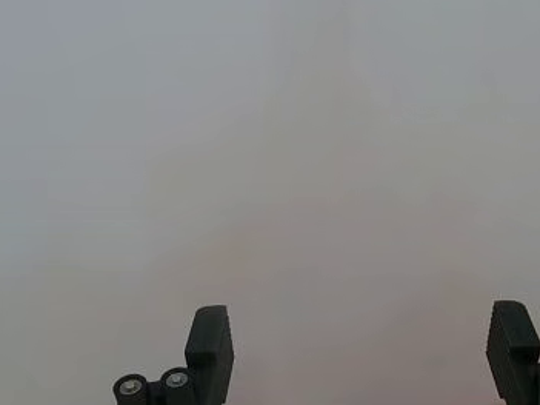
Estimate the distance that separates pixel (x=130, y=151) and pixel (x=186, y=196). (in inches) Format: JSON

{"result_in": 1.1}

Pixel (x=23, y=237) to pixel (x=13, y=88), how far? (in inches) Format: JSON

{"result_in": 2.3}

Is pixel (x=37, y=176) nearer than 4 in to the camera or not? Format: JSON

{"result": false}

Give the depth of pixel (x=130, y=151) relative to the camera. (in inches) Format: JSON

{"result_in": 9.4}

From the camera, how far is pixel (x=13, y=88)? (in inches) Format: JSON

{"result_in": 8.7}

